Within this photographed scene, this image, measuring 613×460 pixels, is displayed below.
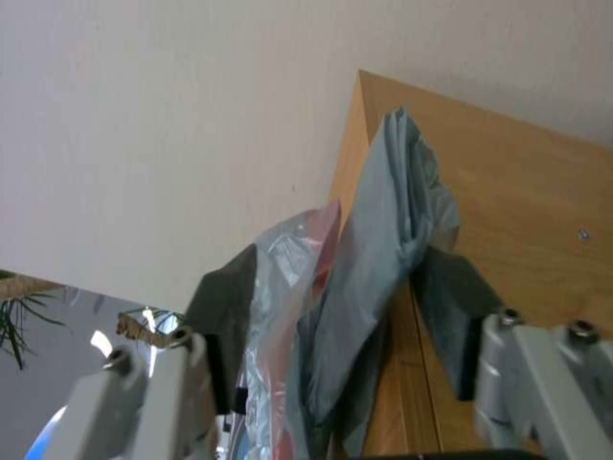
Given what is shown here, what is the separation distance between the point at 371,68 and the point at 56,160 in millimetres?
438

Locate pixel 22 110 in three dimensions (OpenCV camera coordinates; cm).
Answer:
(-37.2, -11.6, 40.0)

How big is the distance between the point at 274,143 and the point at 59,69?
265 mm

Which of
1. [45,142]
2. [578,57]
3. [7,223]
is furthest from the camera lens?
[7,223]

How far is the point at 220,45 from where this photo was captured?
0.350 metres

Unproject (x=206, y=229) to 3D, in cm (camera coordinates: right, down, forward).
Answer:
(-15.7, -0.1, 48.0)

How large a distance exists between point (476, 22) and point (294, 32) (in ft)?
0.630

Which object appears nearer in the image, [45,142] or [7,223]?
[45,142]

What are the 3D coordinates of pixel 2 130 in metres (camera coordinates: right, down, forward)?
(-0.413, -0.100, 0.416)

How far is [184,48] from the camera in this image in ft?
1.160

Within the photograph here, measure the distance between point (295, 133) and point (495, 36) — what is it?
234mm

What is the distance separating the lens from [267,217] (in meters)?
0.462

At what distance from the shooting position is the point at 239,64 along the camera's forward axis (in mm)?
359

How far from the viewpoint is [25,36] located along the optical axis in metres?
0.355

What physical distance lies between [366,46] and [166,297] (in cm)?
45.8

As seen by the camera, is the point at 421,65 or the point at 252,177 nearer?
the point at 421,65

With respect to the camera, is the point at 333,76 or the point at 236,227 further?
the point at 236,227

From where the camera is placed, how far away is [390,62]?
13.78 inches

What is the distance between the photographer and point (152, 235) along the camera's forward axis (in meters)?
0.492

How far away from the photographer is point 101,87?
1.248 ft

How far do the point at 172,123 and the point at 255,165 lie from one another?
11.2 cm

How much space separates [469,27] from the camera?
329 mm

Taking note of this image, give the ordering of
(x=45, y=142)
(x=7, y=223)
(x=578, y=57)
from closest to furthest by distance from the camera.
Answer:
(x=578, y=57)
(x=45, y=142)
(x=7, y=223)
